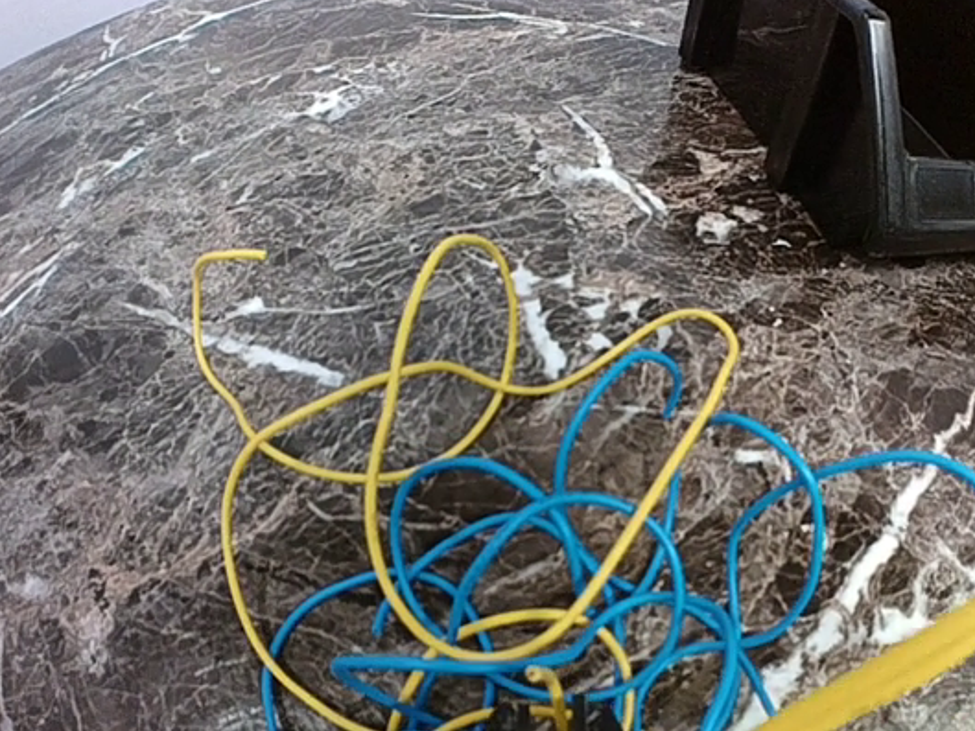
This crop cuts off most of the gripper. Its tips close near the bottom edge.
Input: which direction should the robot hand go, and how much, to face the black compartmented tray at (935, 120) straight on
Output: Right by 7.0 in, up by 4.2 in.
Input: How far in the gripper's pointing direction does the black compartmented tray at (935, 120) lie beyond the fingertips?
Output: 7.9 in.
